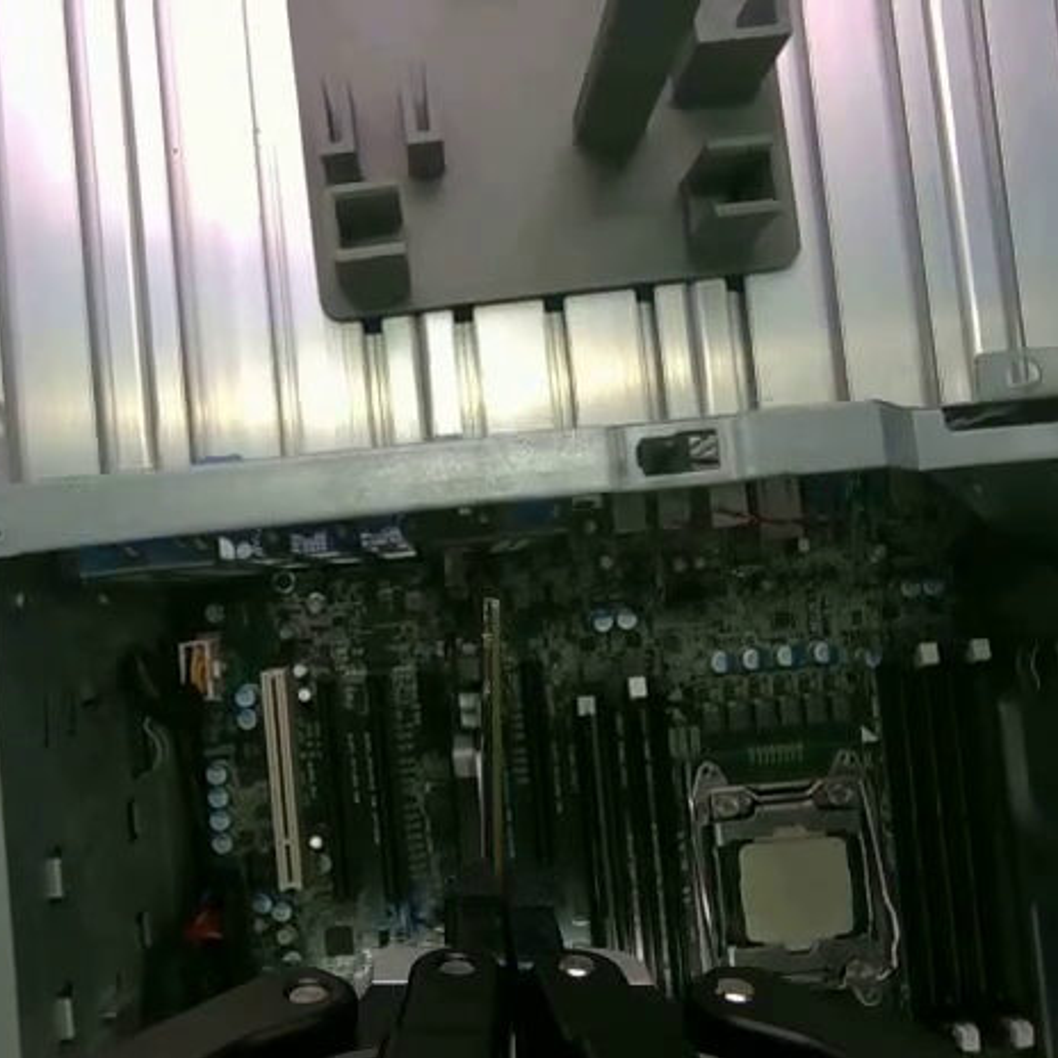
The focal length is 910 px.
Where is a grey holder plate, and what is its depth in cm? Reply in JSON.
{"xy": [448, 90], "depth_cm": 38.9}
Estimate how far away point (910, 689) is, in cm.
36.1
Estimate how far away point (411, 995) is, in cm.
10.8
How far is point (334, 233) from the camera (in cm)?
35.3
